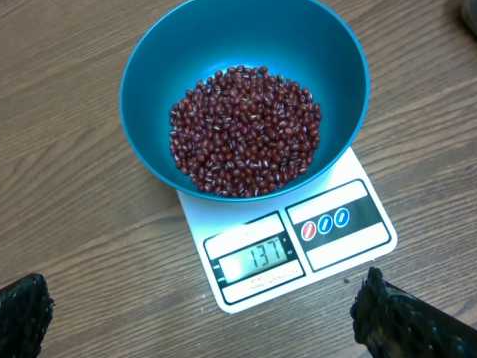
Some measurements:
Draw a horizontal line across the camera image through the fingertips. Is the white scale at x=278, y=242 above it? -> Yes
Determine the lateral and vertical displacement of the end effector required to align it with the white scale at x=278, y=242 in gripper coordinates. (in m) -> Right: 0.057 m and down: 0.090 m
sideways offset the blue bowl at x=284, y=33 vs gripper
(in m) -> Right: 0.061 m
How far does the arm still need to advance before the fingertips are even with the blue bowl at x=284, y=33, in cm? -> Approximately 21.7 cm
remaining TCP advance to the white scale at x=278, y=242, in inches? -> Approximately 5.7 in
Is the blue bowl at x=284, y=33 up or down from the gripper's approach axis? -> Up
